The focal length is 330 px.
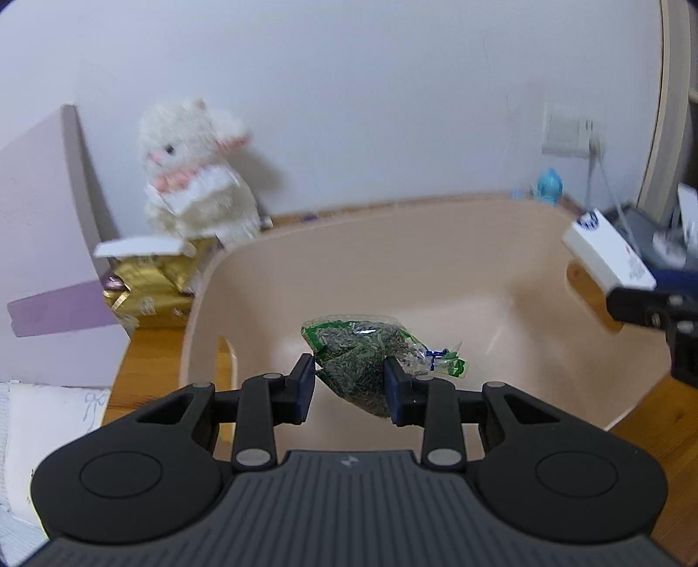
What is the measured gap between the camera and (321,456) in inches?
2.40

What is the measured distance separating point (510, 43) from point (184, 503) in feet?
1.989

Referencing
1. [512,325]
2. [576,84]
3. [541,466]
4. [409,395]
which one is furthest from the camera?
[576,84]

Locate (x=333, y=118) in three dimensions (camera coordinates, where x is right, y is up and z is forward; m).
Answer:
(-0.023, 0.244, 0.435)

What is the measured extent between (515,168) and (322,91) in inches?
14.35

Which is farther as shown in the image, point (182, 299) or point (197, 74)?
point (197, 74)

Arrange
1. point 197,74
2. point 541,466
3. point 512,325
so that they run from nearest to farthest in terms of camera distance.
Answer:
point 541,466 < point 512,325 < point 197,74

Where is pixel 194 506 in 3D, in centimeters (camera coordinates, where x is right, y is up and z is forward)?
(-2.7, -3.9, 4.2)

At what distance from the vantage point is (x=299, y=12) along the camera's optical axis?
32.4cm

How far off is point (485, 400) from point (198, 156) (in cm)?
38.7

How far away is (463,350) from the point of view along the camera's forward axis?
0.282 m

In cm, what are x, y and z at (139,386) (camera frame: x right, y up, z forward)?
(-21.6, -10.5, 27.4)

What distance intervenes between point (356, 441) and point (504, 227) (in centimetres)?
22.6

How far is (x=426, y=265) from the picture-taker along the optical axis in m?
0.283

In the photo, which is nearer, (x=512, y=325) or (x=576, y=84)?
(x=512, y=325)

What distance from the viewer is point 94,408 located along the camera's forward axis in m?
0.503

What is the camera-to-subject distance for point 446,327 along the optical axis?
0.997ft

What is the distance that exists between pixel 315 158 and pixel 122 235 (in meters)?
0.382

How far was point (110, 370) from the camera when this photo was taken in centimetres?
52.1

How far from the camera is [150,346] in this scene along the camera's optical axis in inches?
12.52

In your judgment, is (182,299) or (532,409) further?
(182,299)

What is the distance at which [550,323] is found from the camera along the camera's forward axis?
0.275 meters

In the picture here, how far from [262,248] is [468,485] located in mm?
217
